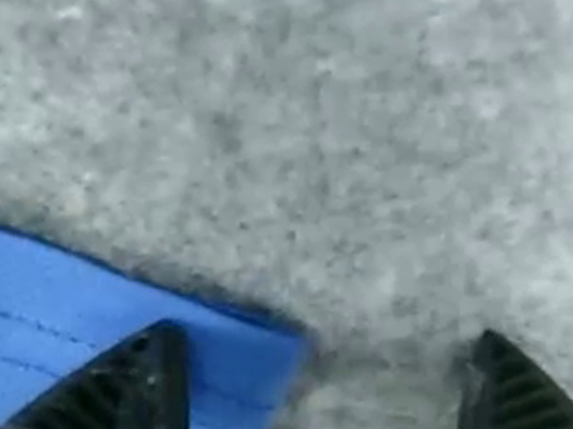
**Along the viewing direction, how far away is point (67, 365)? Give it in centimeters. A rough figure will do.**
14cm

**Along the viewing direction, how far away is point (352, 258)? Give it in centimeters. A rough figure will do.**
12cm

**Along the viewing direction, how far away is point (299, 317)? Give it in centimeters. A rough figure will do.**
13cm

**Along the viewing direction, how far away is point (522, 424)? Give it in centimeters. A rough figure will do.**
10cm

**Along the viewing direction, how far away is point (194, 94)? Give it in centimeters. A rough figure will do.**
11cm

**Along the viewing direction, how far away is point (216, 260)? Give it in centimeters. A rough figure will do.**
13cm

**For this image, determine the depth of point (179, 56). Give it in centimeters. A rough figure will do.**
11cm

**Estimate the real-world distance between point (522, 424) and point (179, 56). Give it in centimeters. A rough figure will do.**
6cm

